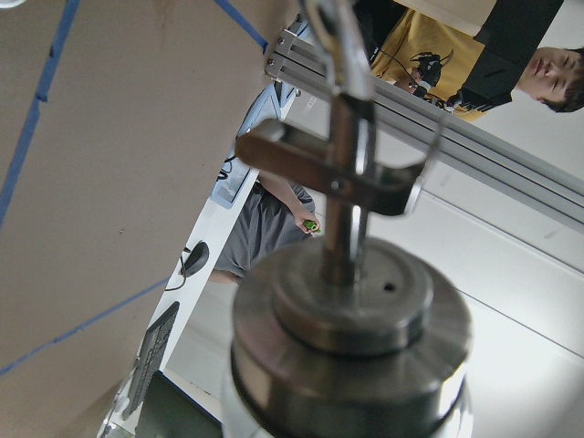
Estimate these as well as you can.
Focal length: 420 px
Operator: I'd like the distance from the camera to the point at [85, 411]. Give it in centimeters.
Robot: 66.5 cm
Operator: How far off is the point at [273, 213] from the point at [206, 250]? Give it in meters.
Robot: 0.675 m
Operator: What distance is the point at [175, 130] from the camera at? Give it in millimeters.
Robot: 473 mm
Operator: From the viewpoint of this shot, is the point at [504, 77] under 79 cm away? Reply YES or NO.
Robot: NO
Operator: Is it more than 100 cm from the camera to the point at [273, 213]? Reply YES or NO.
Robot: YES
